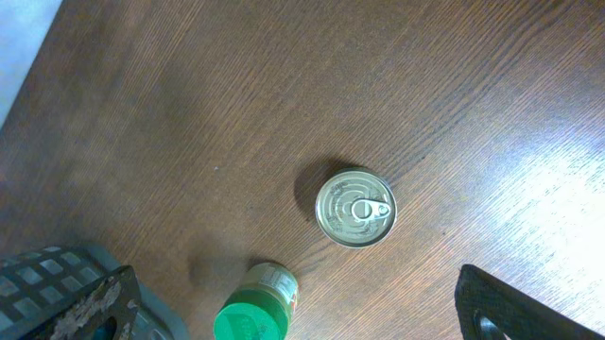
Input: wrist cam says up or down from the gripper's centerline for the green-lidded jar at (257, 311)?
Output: down
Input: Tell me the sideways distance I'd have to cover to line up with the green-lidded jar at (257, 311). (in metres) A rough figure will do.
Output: 0.04 m to the left
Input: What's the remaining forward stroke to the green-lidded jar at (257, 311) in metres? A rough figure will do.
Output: 0.12 m
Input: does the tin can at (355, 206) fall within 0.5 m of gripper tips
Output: yes
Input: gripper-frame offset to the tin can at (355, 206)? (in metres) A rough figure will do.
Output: 0.05 m to the right, 0.08 m down, 0.18 m forward
